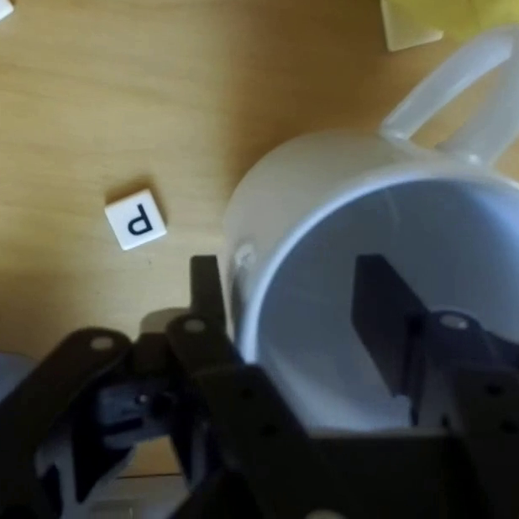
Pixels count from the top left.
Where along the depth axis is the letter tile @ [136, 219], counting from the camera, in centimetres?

23.2 cm

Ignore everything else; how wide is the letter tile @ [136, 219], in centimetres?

2.0 cm

